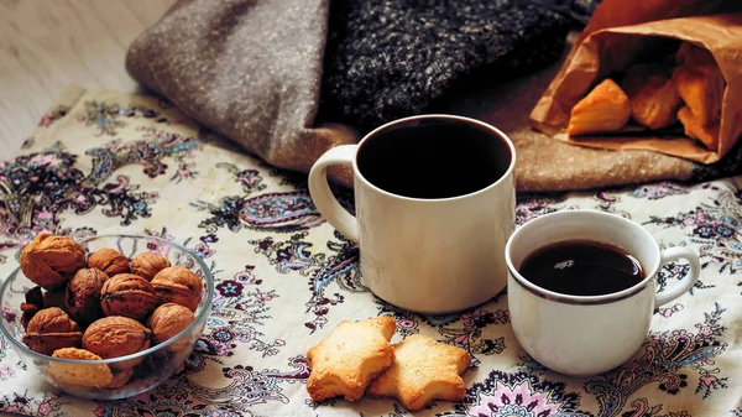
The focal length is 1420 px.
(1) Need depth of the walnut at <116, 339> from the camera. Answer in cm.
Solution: It's roughly 78.4 cm from the lens.
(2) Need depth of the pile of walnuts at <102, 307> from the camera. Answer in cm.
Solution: It's roughly 80.8 cm from the lens.
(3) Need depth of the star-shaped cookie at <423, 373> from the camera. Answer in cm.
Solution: It's roughly 79.7 cm from the lens.
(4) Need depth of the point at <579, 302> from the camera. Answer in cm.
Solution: It's roughly 76.2 cm from the lens.
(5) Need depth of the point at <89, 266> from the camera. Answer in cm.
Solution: It's roughly 84.1 cm from the lens.
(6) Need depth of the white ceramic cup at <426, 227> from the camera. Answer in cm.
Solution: It's roughly 81.8 cm from the lens.
